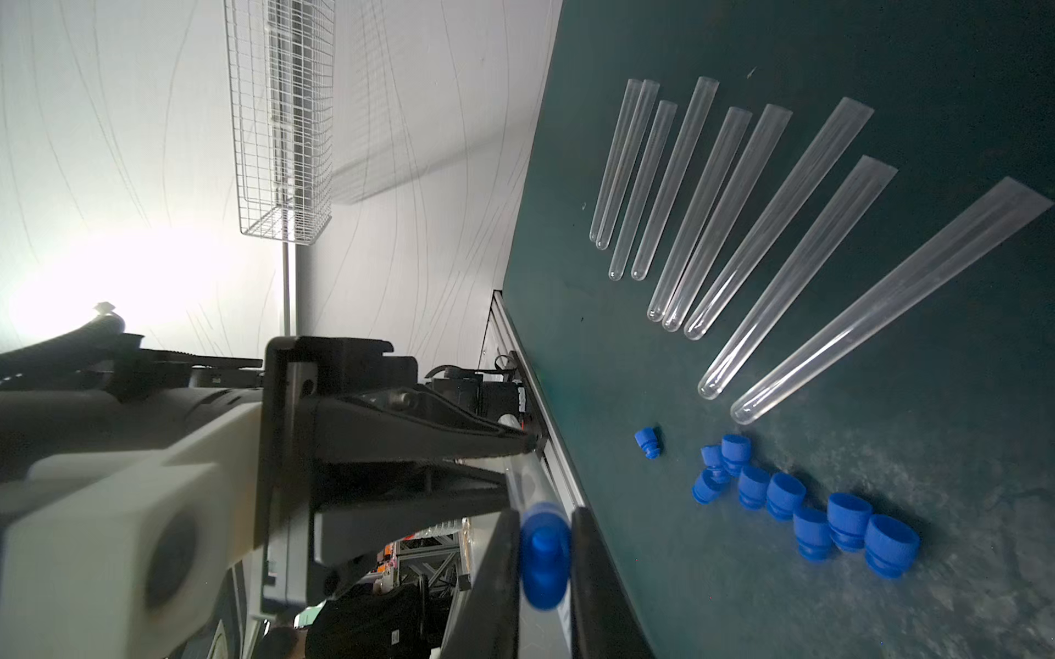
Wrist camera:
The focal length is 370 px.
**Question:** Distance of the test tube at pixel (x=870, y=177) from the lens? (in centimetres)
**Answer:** 18.1

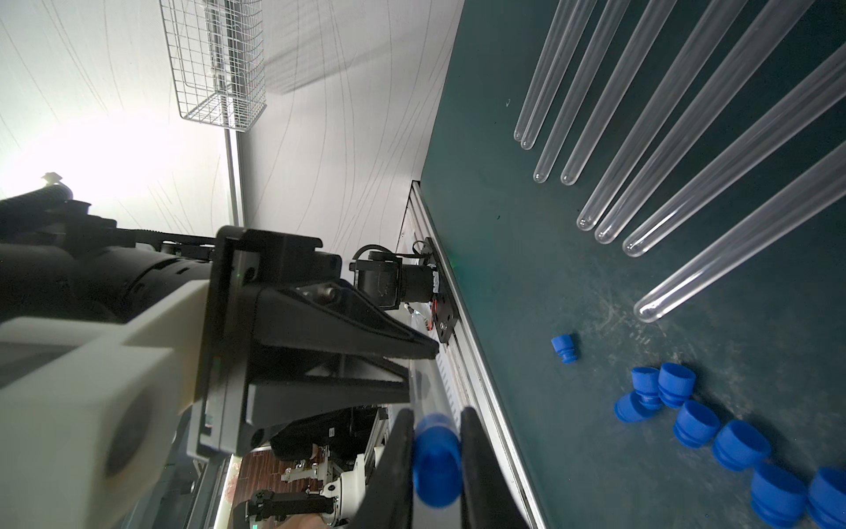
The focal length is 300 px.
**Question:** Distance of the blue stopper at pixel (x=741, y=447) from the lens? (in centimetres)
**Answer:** 13.8

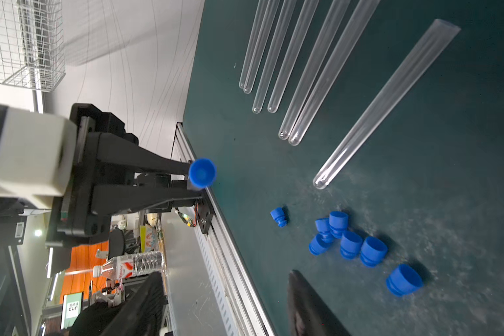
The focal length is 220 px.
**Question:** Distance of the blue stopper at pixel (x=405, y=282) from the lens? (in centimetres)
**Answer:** 15.5

